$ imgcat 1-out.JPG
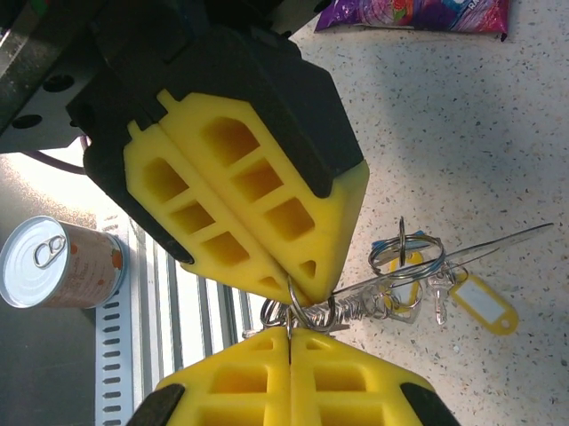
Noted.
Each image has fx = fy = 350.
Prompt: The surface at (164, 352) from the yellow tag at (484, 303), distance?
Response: Approximately 25.6 cm

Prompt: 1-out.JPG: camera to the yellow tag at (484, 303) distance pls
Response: Approximately 24.0 cm

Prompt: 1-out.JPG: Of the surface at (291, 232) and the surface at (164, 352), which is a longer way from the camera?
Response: The surface at (164, 352)

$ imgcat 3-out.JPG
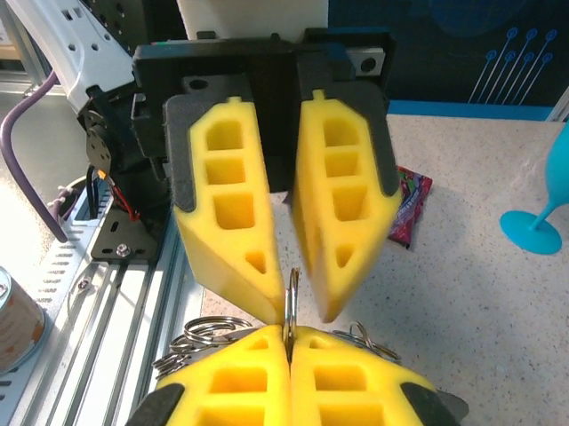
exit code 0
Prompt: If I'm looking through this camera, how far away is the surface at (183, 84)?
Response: Approximately 11.4 cm

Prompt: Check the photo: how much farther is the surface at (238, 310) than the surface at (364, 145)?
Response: Approximately 23.9 cm

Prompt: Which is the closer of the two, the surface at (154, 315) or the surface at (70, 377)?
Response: The surface at (70, 377)

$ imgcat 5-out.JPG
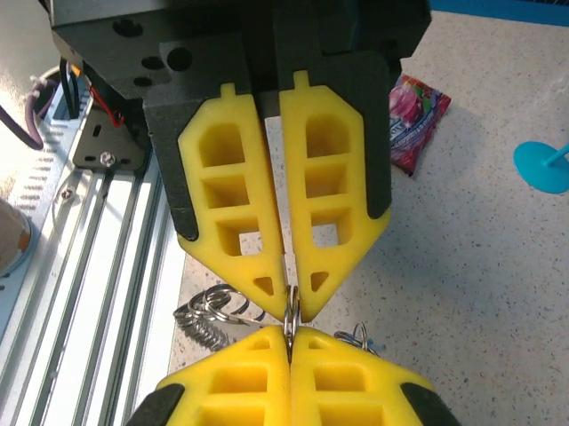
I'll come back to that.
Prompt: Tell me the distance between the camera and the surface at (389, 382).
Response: Approximately 6.3 cm

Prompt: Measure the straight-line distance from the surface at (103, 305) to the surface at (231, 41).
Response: Approximately 28.2 cm

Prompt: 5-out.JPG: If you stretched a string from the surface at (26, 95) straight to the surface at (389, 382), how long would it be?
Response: Approximately 47.7 cm

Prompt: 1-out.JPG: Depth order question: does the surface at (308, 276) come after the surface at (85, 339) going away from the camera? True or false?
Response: False

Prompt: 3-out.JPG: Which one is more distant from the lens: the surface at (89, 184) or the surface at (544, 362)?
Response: The surface at (89, 184)

